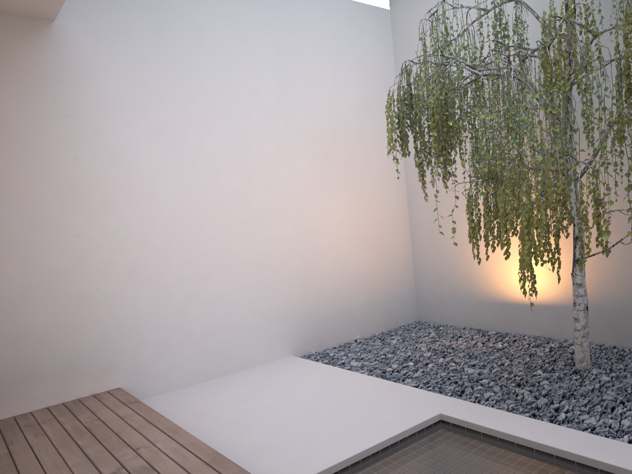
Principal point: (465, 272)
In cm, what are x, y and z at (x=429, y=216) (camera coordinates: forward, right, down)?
(529, -35, -56)

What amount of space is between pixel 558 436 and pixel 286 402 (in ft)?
6.05

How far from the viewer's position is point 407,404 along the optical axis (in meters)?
3.17

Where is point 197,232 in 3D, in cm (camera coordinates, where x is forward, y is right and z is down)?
(400, -205, -31)

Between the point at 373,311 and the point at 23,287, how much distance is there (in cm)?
272

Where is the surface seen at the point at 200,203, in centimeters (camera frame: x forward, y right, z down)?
(401, -203, -53)

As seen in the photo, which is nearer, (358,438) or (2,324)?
(358,438)

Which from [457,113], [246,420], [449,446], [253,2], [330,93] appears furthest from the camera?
[330,93]

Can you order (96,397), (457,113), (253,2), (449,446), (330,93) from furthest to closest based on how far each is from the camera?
1. (330,93)
2. (253,2)
3. (96,397)
4. (457,113)
5. (449,446)

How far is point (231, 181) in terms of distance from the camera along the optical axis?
13.7 feet

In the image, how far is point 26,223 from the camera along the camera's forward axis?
327cm

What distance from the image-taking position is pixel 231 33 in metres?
4.14

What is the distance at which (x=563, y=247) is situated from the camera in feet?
13.9

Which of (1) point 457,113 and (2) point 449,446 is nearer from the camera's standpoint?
(2) point 449,446

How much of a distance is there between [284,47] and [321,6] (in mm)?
588

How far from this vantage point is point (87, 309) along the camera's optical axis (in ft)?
11.5

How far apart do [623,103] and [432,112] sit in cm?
131

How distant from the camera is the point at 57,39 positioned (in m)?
3.35

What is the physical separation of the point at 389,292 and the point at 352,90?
6.61ft

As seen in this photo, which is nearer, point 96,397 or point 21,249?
point 21,249

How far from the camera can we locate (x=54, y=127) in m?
3.35

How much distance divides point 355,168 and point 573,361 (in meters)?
2.79

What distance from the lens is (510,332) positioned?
188 inches
